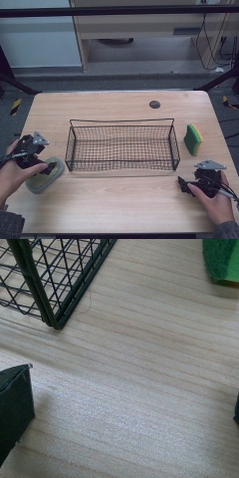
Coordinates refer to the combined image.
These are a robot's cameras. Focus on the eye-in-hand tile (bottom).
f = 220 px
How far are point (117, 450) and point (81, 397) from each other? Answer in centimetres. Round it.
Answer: 3 cm
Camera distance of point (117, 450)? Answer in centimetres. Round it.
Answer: 9 cm
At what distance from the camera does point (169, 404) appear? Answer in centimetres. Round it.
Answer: 10 cm
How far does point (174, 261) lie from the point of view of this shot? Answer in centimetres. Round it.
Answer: 14 cm
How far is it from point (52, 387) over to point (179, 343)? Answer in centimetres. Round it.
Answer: 7 cm
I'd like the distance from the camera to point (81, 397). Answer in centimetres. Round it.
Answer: 10 cm
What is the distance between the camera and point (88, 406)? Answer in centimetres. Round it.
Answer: 10 cm
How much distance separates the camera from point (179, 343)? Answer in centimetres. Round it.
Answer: 12 cm
